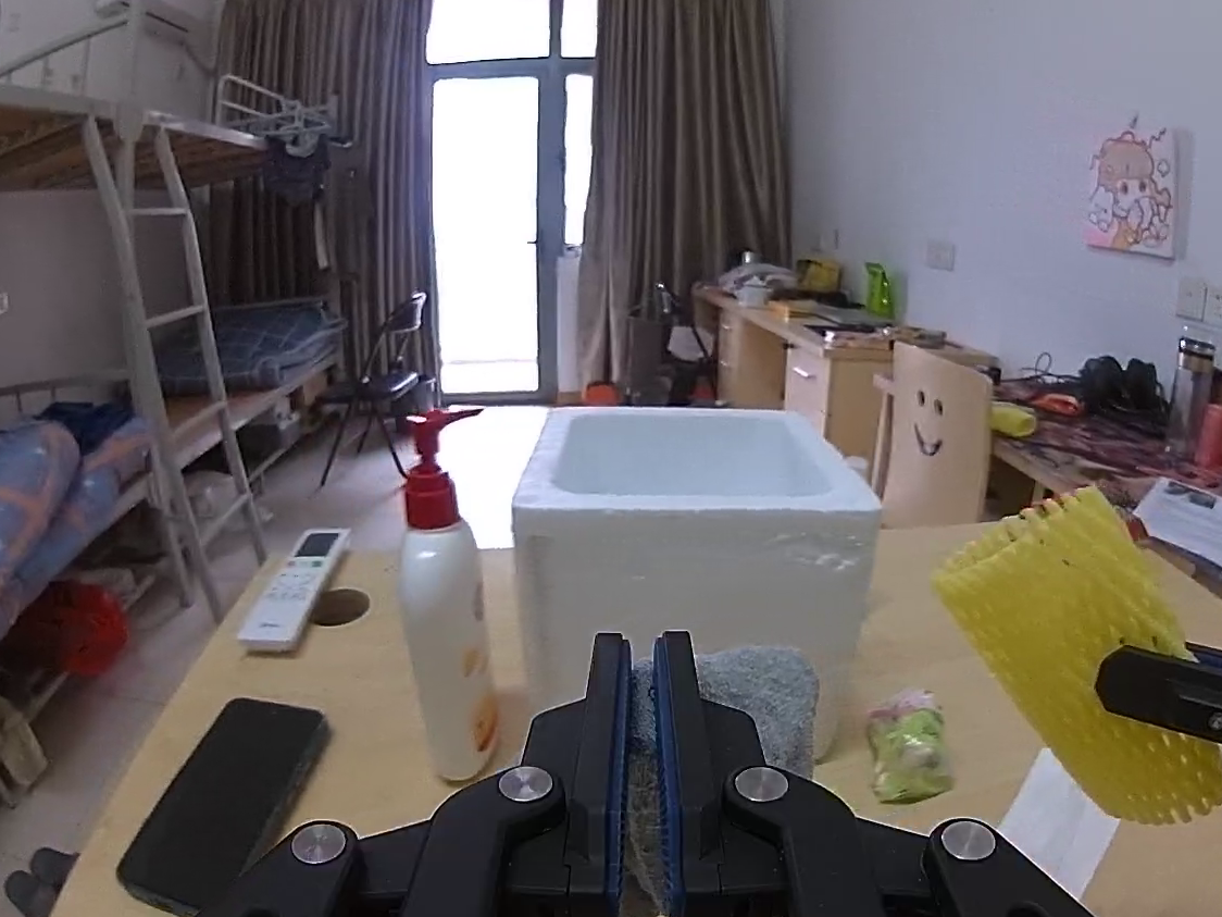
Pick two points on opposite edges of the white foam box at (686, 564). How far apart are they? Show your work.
Real size ≈ 17.1 cm
Edge pixels: (513, 535), (866, 595)
Size in the image = √((866 − 513)² + (595 − 535)²) = 358 px
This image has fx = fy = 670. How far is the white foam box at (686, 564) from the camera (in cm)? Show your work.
Distance from the camera = focal length × real size ÷ size in the image = 670 × 17.1 ÷ 358 = 32.0 cm
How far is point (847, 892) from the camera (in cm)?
6.0
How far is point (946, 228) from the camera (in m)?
1.983
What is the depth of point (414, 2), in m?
2.892
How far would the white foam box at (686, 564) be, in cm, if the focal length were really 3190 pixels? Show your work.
Distance from the camera = focal length × real size ÷ size in the image = 3190 × 17.1 ÷ 358 = 152.4 cm
